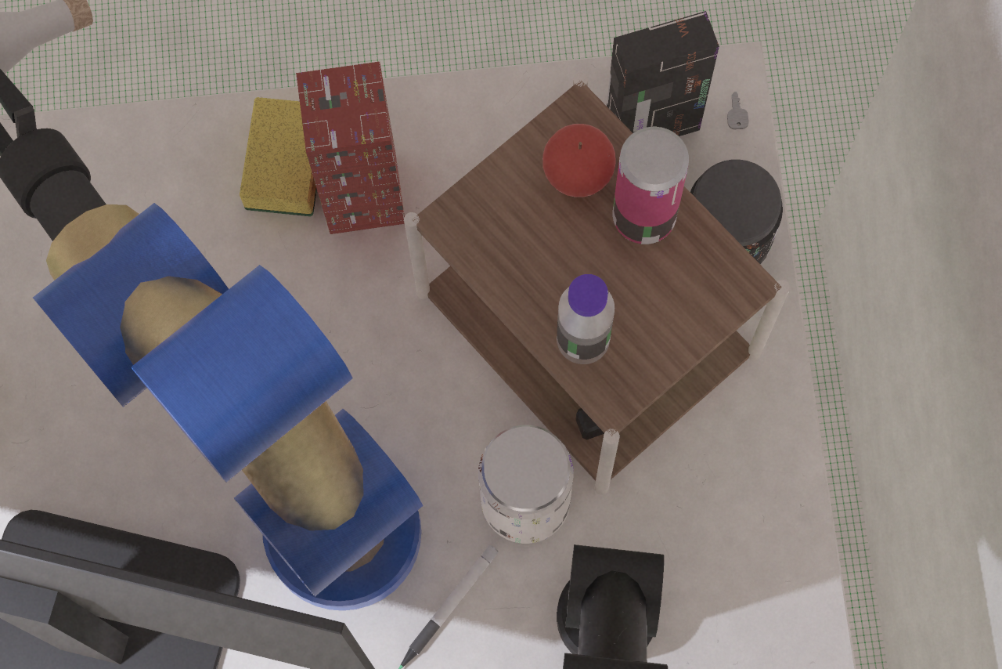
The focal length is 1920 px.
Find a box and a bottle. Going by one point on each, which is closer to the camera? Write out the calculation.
Box: at (351, 146), depth ≈ 161.5 cm
Bottle: at (585, 320), depth ≈ 146.5 cm
Comparison: 146.5 < 161.5
Closer to the camera: bottle
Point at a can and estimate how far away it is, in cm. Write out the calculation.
Position in the image: (650, 184)
Edges: (616, 178), (682, 192)
Size in the image = √((682 - 616)² + (192 - 178)²) = 67 px
Actual size ≈ 5.2 cm
Distance from the camera = focal length × actual size / size in the image = 1920 × 5.2 / 67 = 149.0 cm
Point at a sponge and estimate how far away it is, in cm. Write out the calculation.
Position in the image: (277, 160)
Edges: (276, 212), (287, 100)
Size in the image = √((287 - 276)² + (212 - 100)²) = 113 px
Actual size ≈ 10.7 cm
Distance from the camera = focal length × actual size / size in the image = 1920 × 10.7 / 113 = 181.8 cm
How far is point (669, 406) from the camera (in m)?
1.751
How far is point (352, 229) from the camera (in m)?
1.809
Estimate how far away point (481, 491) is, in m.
1.640
